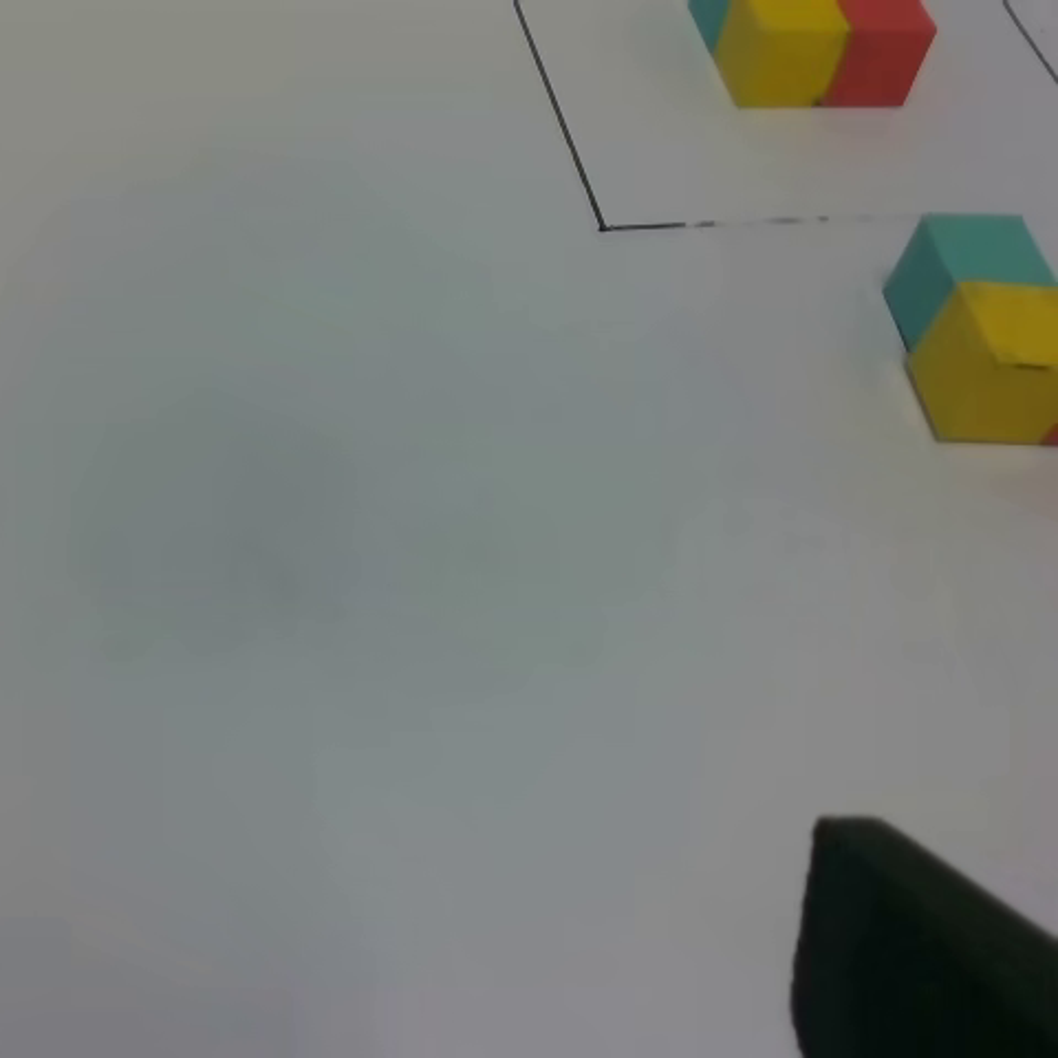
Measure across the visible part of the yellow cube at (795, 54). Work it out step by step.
True size ≈ 5.3 cm
Edge pixels: (715, 54), (843, 54)
Apparent size = 843 − 715 = 128 px
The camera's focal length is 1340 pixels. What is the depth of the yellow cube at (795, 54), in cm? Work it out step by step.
Distance from the camera = focal length × true size / apparent size = 1340 × 5.3 / 128 = 55.5 cm
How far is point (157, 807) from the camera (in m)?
0.366
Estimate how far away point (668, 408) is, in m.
0.468
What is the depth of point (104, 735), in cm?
37.9
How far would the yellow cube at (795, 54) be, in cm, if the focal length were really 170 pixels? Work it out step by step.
Distance from the camera = focal length × true size / apparent size = 170 × 5.3 / 128 = 7.0 cm
